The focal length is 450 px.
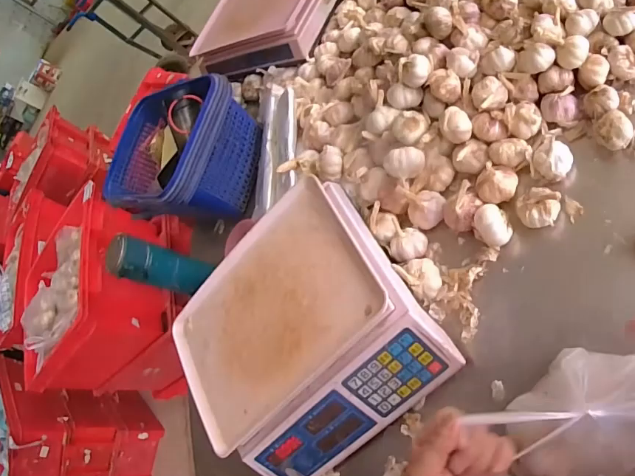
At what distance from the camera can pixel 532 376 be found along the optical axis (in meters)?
0.461

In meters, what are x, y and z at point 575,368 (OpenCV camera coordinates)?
(0.217, 0.112, 0.330)

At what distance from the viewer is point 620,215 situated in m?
0.453

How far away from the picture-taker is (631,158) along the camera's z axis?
0.475m

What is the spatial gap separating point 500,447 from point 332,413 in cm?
26.7

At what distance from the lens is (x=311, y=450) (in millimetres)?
559

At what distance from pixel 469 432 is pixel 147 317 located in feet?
3.572

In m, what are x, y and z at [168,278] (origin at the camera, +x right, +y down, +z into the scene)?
(-0.246, 0.054, 0.706)

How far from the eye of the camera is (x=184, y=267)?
74.1 cm

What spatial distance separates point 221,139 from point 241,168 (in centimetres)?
7.7

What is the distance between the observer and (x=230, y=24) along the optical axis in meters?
0.892

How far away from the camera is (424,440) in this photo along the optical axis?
316 millimetres

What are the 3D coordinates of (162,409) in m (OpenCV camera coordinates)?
(-0.872, 0.821, 2.166)

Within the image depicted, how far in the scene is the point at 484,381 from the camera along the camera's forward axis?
50.0 cm

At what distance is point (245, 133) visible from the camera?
0.806 metres

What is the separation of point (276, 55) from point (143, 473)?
1.999 meters
